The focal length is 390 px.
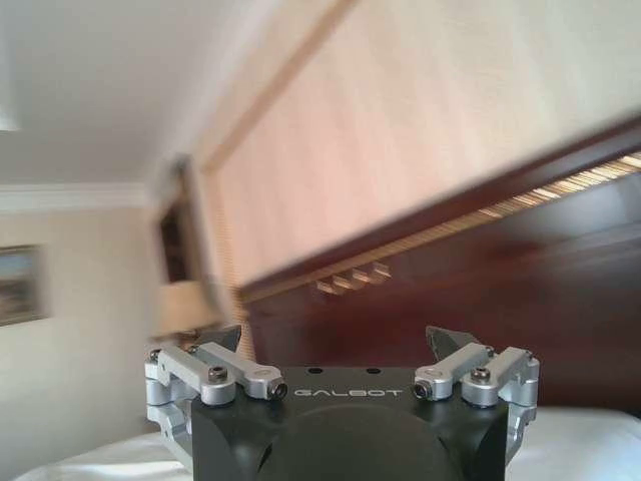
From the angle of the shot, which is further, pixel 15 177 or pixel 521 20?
pixel 15 177

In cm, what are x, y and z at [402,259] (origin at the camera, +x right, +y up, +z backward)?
(25.5, -4.5, -116.2)

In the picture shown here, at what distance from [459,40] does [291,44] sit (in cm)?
79.7

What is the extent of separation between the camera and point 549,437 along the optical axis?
0.699m

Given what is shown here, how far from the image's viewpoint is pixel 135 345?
3.361 m

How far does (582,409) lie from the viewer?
0.808m

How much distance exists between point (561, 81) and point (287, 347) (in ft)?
4.643

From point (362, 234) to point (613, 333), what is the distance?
2.288 ft

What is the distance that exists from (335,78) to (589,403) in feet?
3.908

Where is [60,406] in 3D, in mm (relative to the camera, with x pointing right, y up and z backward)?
(-1956, -1246, -2974)

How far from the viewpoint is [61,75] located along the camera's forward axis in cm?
207.2

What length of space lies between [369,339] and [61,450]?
2.889 metres

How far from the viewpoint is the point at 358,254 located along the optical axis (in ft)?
4.272

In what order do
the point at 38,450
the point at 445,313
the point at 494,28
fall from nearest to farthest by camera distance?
the point at 494,28 → the point at 445,313 → the point at 38,450

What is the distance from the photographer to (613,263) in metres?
0.741

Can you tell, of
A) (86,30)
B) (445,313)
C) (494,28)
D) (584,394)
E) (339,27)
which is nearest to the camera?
(584,394)

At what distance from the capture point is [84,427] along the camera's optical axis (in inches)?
118.70

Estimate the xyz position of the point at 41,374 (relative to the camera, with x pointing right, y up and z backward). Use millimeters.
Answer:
(-2094, -996, -2962)

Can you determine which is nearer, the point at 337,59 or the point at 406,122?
the point at 406,122

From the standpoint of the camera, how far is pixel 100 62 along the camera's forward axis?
2.050m

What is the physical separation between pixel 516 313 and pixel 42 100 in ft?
8.612

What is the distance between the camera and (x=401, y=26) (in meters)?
1.124

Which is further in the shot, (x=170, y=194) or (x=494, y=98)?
(x=170, y=194)
